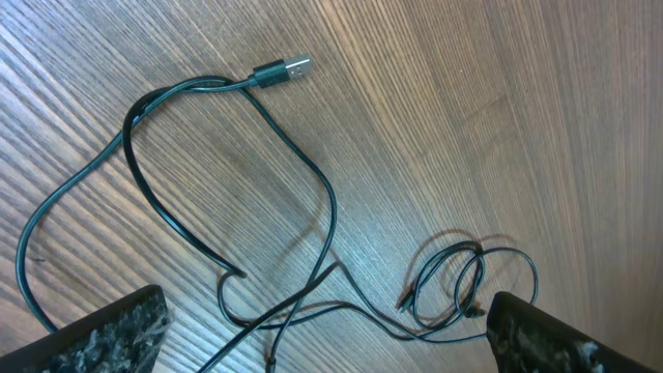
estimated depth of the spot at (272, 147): 20.1 cm
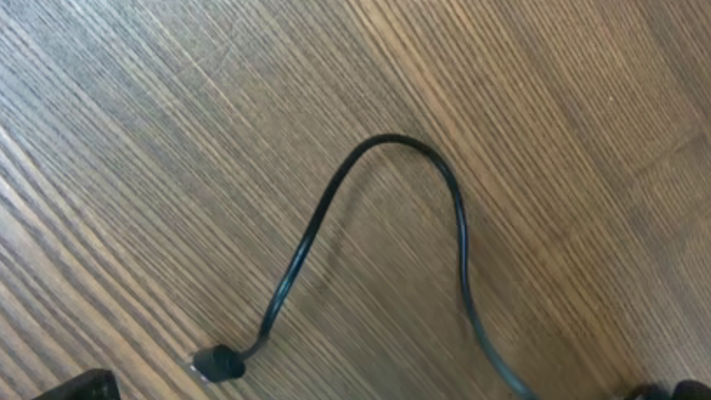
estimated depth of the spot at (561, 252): 24.2 cm
